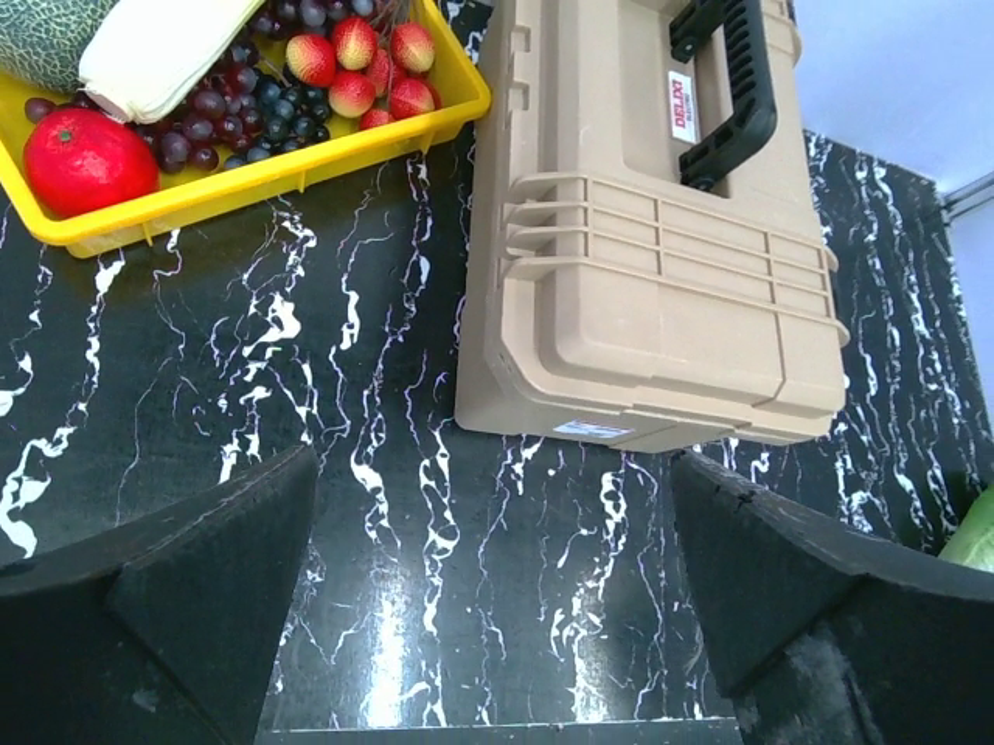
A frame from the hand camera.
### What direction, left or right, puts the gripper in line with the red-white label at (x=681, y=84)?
Right

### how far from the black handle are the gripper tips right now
~300 mm

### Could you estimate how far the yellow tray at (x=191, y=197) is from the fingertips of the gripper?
~369 mm

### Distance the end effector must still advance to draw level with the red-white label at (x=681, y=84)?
~357 mm

